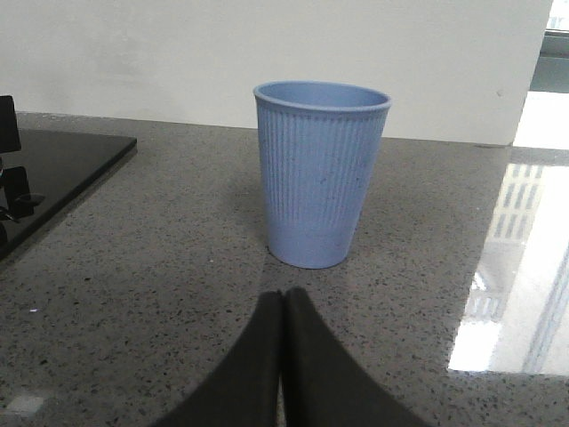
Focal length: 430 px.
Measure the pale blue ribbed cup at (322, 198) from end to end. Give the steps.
True span ~ 12.4 cm
Edge pixels: (322, 82), (322, 267)
Span in pixels = 267 - 82 = 185 px
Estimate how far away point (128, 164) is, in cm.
43.4
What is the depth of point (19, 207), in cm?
31.8
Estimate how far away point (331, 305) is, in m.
0.249
